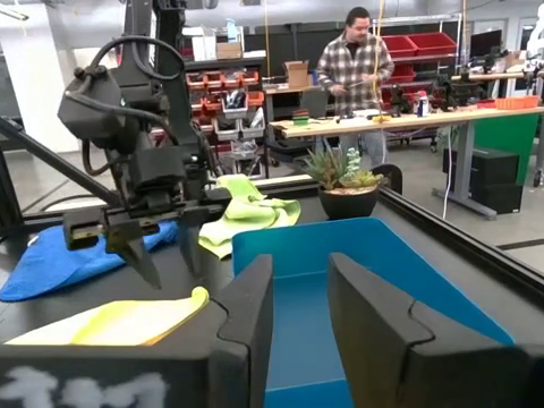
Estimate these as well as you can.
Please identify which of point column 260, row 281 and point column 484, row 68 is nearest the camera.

point column 260, row 281

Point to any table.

column 430, row 120

